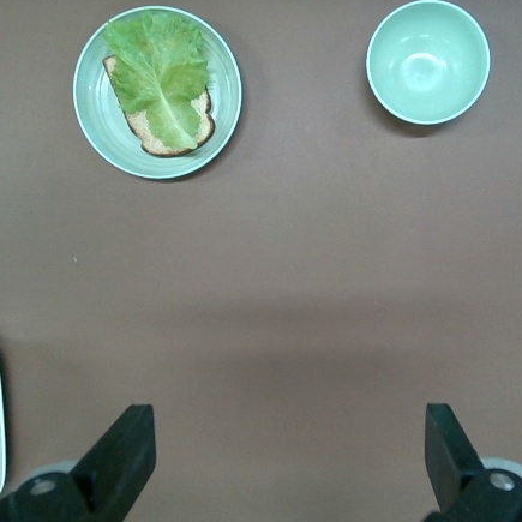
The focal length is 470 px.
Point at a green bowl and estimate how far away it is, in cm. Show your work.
Pixel: (427, 61)
Edges: (427, 0), (427, 124)
Apparent span = 124 - 0 = 124 px
Real span ≈ 13.2 cm
Distance from the camera = focal length * real span / apparent span = 470 * 13.2 / 124 = 50.0 cm
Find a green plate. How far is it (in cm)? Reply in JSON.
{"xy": [101, 126], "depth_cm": 55.4}
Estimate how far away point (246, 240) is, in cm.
57.9
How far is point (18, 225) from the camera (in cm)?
58.3
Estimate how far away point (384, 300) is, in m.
0.58
